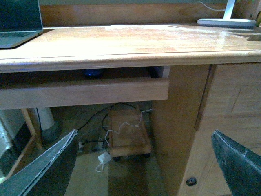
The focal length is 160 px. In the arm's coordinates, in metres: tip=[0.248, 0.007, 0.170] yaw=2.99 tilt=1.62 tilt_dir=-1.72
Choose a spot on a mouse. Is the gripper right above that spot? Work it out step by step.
Mouse: at (93, 73)
Going straight down, the gripper lands at: (143, 162)
Error right in the picture ≈ -0.089 m
Error up in the picture ≈ 0.258 m
Picture right, in the arm's axes = (cos(yaw), sin(yaw)) = (cos(2.99), sin(2.99)) = (-0.989, 0.151)
Picture up, in the arm's axes = (-sin(yaw), cos(yaw)) = (-0.151, -0.989)
Move = error right × picture right + error up × picture up = -0.089 × (-0.989, 0.151) + 0.258 × (-0.151, -0.989) = (0.049, -0.269) m
New position = tip + move = (0.248, 0.007) + (0.049, -0.269) = (0.297, -0.262) m
Length of the move = √(0.049² + (-0.269)²) = 0.273 m
Lined up (within 0.02 m)? 0.273 ≥ 0.02, so no
